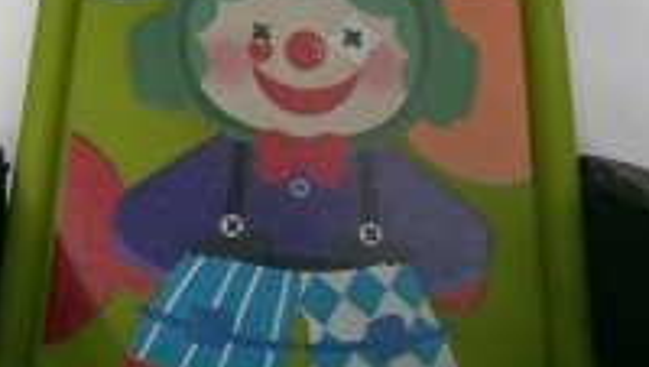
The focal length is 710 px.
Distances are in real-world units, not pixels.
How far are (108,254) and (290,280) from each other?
0.068 ft

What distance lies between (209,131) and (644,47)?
0.249 feet

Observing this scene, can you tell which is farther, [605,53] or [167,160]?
[605,53]

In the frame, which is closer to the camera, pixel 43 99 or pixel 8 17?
pixel 43 99

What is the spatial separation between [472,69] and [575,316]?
3.1 centimetres

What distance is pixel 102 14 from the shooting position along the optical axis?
3.39 inches

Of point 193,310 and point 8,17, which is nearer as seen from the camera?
point 193,310

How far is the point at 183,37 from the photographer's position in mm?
87

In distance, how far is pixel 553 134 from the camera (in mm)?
90

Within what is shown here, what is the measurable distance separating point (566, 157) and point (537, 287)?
1.6 centimetres

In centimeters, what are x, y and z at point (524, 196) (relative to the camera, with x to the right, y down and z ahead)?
(2.3, 0.1, 8.8)

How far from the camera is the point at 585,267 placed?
8.7 cm

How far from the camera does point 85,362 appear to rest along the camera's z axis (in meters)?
0.07

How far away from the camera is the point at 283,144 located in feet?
0.28

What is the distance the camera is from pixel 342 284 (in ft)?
0.27

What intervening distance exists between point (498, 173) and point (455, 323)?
0.02 m

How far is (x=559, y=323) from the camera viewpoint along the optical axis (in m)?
0.09

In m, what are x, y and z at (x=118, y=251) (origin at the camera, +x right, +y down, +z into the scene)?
(-0.024, 0.008, 0.078)

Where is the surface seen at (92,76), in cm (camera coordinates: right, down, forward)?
(-2.9, -1.3, 8.4)

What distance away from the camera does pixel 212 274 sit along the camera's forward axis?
7.9 centimetres

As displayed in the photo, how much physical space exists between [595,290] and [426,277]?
19 mm
